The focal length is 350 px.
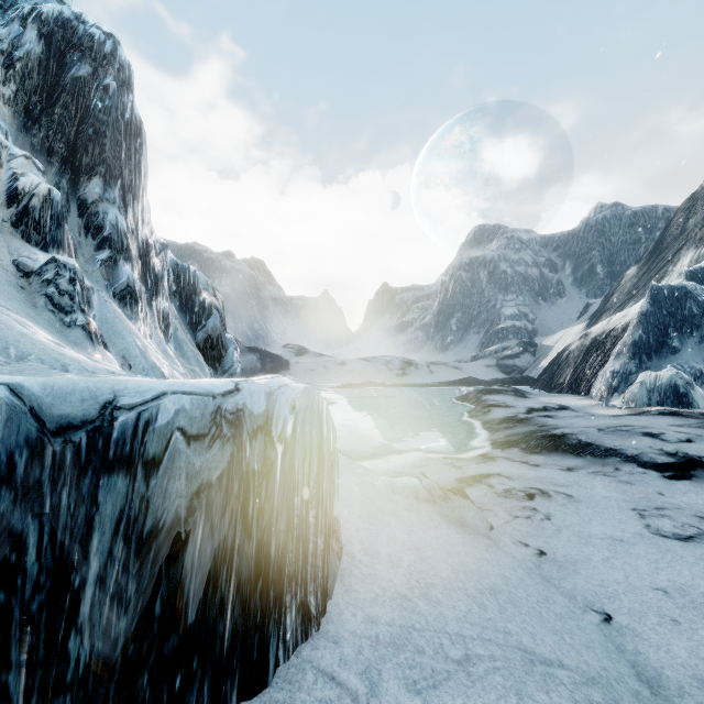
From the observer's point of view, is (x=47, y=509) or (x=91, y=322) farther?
(x=91, y=322)

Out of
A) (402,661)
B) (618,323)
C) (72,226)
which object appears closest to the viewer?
(402,661)

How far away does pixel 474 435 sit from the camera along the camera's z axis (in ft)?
47.6

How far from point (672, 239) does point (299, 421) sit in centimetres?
4935

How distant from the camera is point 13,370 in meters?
1.54

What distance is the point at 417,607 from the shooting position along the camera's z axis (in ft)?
9.41

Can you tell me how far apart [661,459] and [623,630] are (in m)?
7.30

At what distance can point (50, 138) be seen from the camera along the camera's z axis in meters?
5.80

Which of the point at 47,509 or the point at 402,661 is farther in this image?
the point at 402,661

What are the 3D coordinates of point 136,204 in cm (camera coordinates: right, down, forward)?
(-432, -298, 708)

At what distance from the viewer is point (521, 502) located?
6.62 meters

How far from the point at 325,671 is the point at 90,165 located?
785 cm

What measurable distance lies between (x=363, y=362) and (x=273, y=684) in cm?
3957

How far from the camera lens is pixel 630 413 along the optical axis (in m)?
17.4

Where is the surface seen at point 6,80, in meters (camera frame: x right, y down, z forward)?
(-5.48, -4.29, 5.57)

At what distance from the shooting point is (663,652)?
10.8 ft

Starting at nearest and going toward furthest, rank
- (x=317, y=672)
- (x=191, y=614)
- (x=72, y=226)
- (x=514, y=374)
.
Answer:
(x=191, y=614) < (x=317, y=672) < (x=72, y=226) < (x=514, y=374)

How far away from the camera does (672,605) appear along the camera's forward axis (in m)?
4.00

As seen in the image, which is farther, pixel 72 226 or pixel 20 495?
pixel 72 226

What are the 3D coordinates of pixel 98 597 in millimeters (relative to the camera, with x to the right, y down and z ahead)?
(-816, 791, 1133)

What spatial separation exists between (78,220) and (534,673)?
7.94 m

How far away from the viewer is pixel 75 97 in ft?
20.0

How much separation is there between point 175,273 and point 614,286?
48.1 meters
